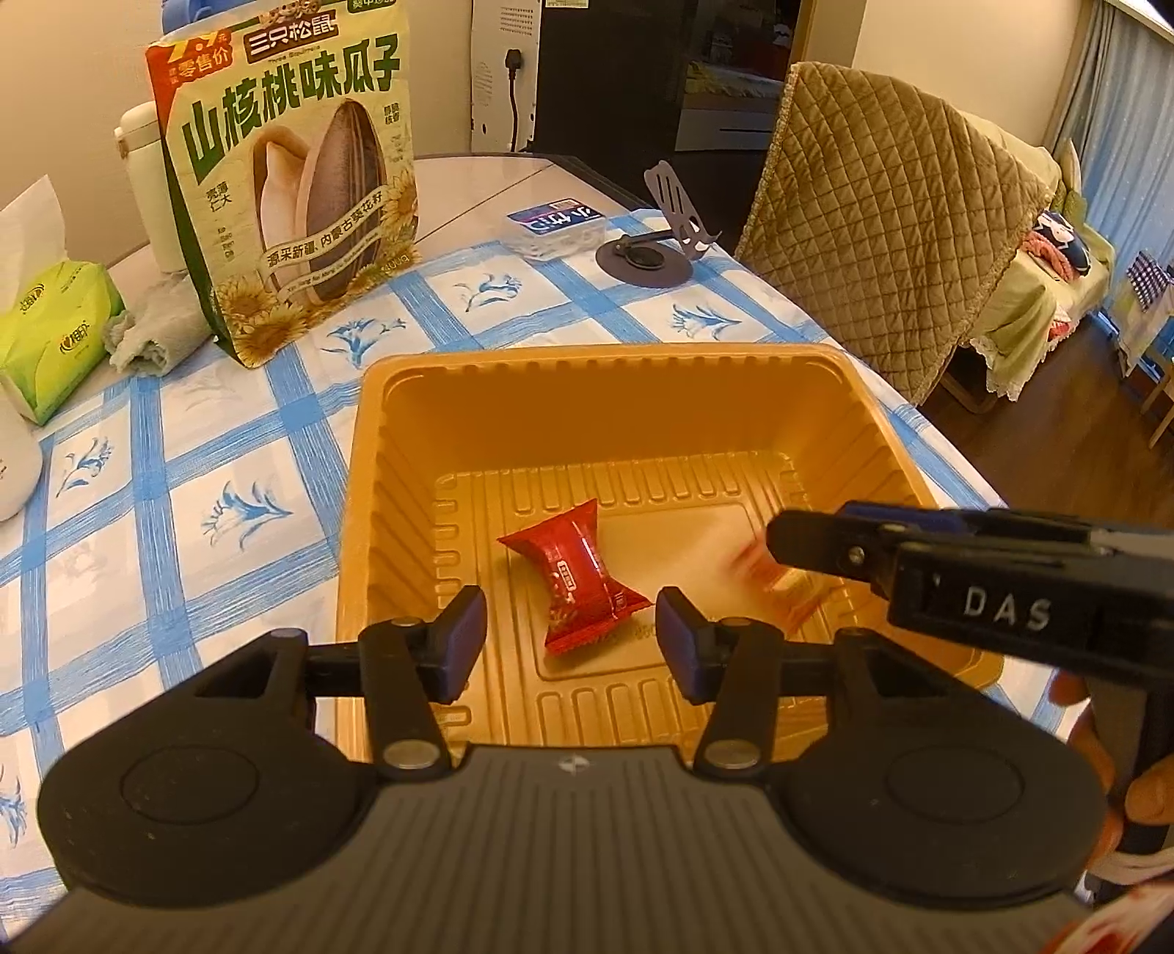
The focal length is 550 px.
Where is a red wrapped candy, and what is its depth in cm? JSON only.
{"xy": [577, 580], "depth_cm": 23.2}
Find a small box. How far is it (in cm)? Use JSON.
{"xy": [556, 227], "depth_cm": 43.7}
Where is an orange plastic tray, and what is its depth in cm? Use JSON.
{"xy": [412, 455], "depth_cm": 26.5}
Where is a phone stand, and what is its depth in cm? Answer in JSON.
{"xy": [654, 253], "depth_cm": 46.9}
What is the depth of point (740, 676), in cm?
8.0
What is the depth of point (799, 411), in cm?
31.0
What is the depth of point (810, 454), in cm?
30.8
